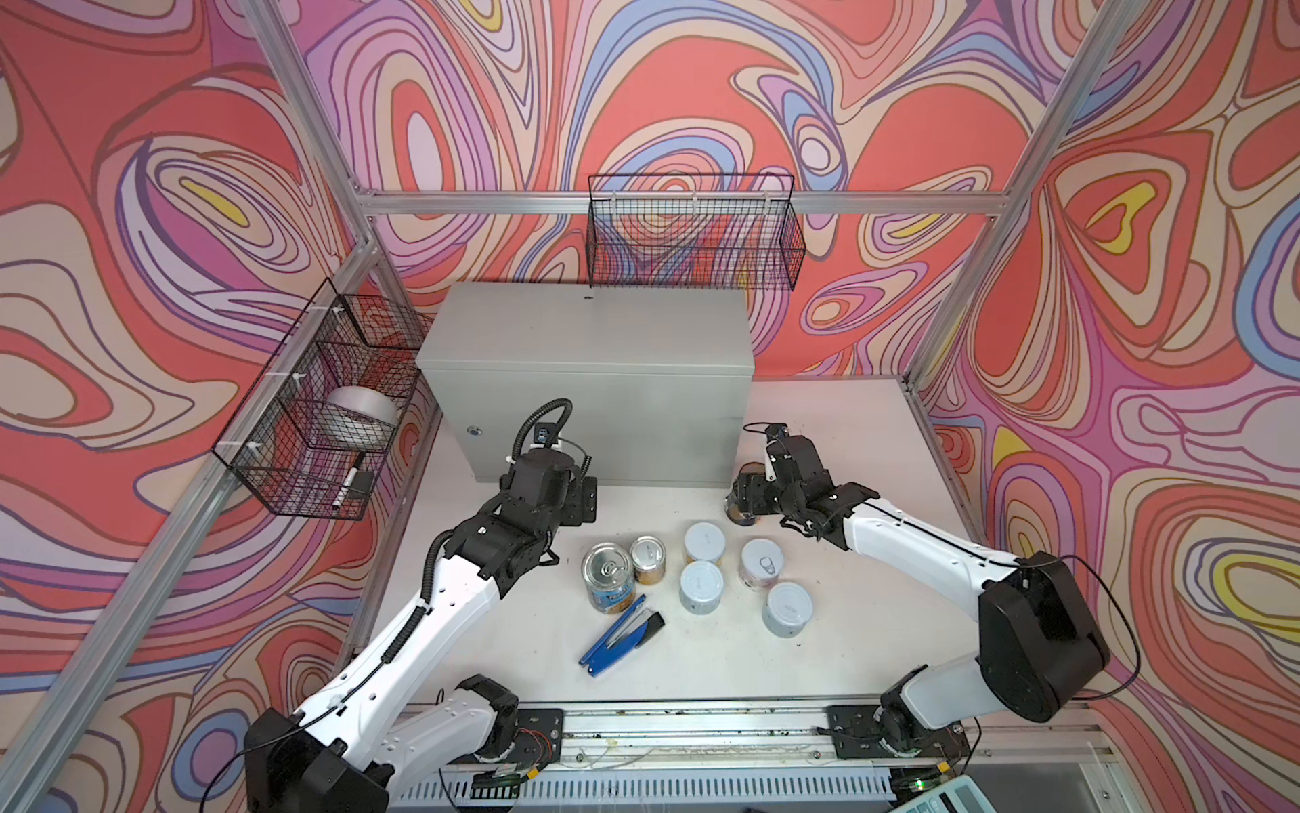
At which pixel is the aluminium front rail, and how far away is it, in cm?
(623, 758), 73.4 cm
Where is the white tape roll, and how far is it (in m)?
(351, 414), 0.704 m
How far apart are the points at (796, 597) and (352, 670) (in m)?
0.649
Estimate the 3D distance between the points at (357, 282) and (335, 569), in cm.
50.4
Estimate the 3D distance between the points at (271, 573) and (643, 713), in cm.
59.0
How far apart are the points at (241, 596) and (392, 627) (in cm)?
38.2
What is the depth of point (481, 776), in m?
0.709
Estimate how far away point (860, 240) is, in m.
1.022
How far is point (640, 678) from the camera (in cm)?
81.7
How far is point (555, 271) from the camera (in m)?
1.061
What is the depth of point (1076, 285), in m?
0.795
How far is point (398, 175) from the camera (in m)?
0.899
